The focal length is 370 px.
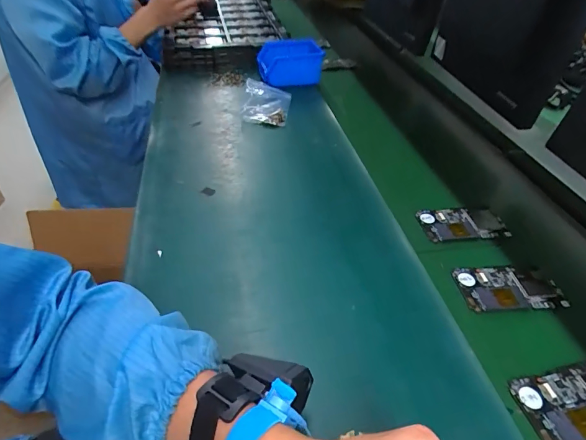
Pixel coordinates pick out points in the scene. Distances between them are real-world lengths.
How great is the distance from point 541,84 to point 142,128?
0.875 m

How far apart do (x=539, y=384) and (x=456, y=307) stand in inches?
4.01

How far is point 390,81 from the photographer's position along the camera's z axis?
112.5 cm

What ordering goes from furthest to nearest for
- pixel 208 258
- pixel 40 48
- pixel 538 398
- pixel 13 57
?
pixel 13 57, pixel 40 48, pixel 208 258, pixel 538 398

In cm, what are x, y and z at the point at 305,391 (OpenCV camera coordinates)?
(1.0, 13.5, 29.2)

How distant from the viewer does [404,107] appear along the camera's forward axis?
113.4 cm

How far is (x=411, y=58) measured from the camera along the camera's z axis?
1008 millimetres

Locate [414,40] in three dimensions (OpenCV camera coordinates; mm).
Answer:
(307, -452, 929)

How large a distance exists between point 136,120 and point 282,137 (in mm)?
460

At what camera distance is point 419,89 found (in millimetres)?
1060

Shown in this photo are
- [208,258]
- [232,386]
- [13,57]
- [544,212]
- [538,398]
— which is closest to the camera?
[232,386]

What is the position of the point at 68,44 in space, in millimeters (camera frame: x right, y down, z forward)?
(-435, -340, 714)

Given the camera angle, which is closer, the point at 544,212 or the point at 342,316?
the point at 342,316

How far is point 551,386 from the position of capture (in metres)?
0.361

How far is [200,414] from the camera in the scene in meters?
0.251

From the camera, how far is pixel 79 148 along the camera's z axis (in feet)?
3.459

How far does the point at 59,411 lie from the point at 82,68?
765 millimetres

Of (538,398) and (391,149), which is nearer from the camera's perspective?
(538,398)

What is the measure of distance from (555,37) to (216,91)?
24.94 inches

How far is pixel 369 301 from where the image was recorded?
0.417 meters

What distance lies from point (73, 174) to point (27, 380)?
1.010 meters

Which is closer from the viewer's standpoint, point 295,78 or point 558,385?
point 558,385

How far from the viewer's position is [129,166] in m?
1.097
